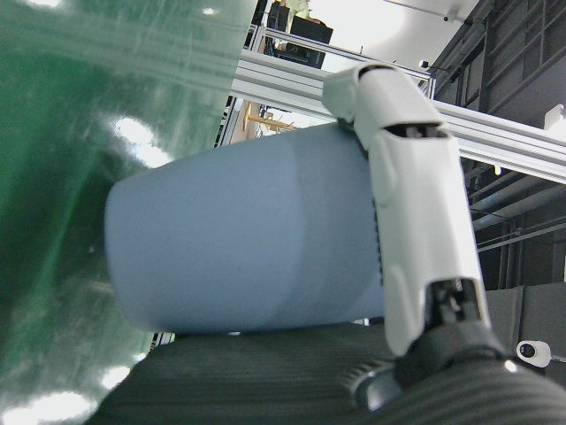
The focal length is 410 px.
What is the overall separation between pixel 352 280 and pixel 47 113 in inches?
3.20

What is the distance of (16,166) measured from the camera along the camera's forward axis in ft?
0.272

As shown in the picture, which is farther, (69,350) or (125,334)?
(125,334)

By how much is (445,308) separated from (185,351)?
5.9cm

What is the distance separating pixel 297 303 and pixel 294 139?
0.045 metres

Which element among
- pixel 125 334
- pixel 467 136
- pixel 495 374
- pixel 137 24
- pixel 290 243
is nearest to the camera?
pixel 495 374

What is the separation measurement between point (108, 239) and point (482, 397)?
9.5cm

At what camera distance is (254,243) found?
0.337 feet

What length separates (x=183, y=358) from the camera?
3.66 inches

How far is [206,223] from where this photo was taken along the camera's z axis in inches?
4.11

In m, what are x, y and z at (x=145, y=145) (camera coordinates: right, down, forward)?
(-0.055, -0.027, 0.162)

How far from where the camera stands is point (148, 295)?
11.2cm

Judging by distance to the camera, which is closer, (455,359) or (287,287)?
(455,359)

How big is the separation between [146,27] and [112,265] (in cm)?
7.8

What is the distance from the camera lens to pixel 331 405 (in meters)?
0.076

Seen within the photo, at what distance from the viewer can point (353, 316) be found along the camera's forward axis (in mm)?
114

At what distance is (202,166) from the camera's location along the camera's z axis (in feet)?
0.371

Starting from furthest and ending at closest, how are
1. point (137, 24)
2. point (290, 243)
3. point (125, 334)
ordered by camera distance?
point (125, 334) > point (137, 24) > point (290, 243)

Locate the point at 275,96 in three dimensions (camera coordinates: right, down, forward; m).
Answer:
(-0.012, -0.162, 0.563)

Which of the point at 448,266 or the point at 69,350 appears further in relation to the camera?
the point at 69,350

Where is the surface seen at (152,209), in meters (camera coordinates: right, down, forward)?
(-0.035, -0.002, 0.110)

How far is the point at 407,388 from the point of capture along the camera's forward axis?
0.239 feet
